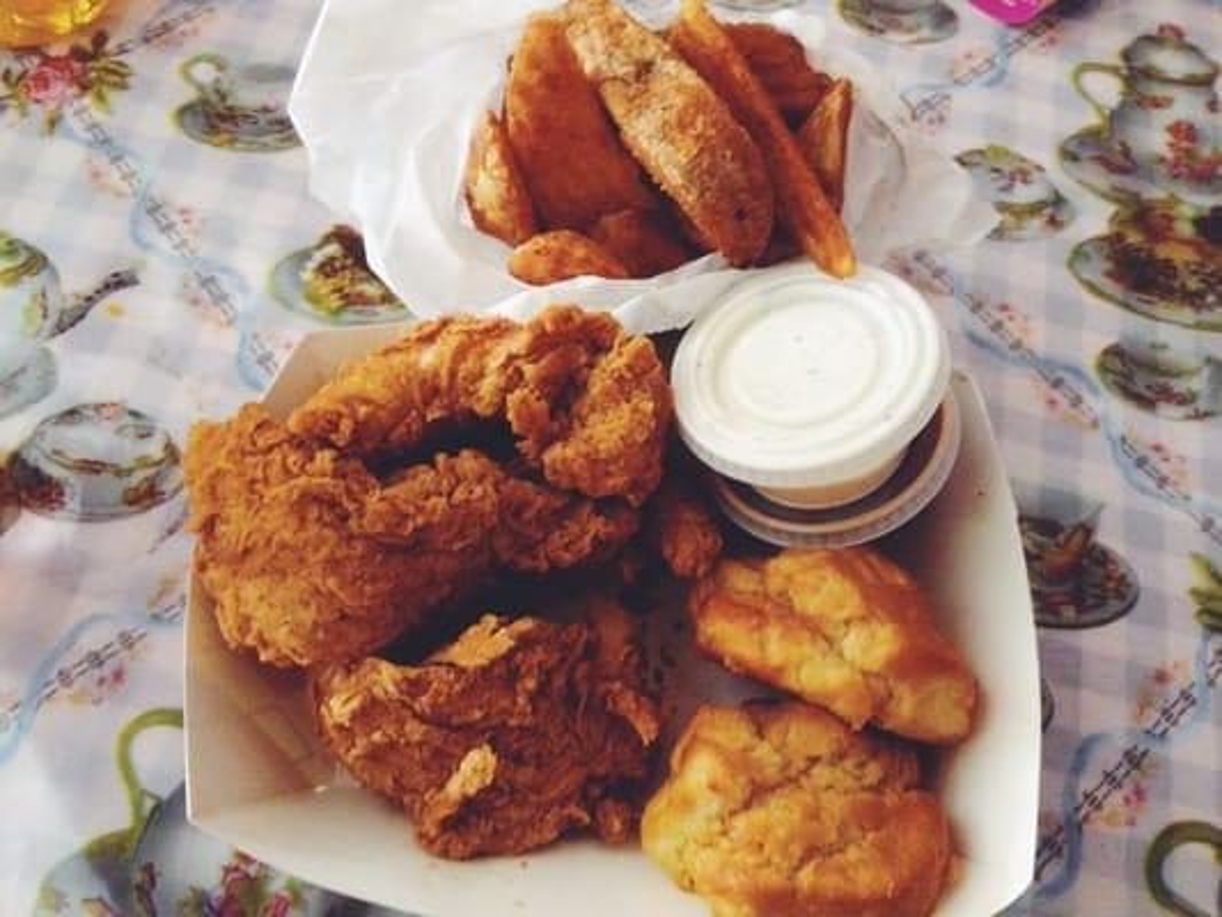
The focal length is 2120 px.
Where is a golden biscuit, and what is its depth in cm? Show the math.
Position in the image: (837, 638)
Edges: (700, 581), (975, 700)
Apparent span = √((975 − 700)² + (700 − 581)²) = 300 px
True span ≈ 7.4 cm
Distance = focal length × true span / apparent span = 2120 × 7.4 / 300 = 52.3 cm
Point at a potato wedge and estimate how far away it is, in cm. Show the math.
Position in the image: (565, 134)
Edges: (526, 26), (597, 218)
Apparent span = √((597 − 526)² + (218 − 26)²) = 205 px
True span ≈ 5.7 cm
Distance = focal length × true span / apparent span = 2120 × 5.7 / 205 = 58.9 cm
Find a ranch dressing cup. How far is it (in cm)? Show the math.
Position in the image: (810, 383)
Edges: (679, 418), (948, 347)
Apparent span = √((948 − 679)² + (418 − 347)²) = 278 px
True span ≈ 7.2 cm
Distance = focal length × true span / apparent span = 2120 × 7.2 / 278 = 54.9 cm
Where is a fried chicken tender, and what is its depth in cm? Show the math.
Position in the image: (363, 537)
Edges: (198, 542), (633, 528)
Apparent span = √((633 − 198)² + (542 − 528)²) = 435 px
True span ≈ 10.7 cm
Distance = focal length × true span / apparent span = 2120 × 10.7 / 435 = 52.1 cm
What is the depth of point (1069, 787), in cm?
55.8
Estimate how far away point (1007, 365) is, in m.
0.635
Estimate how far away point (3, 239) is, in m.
0.673
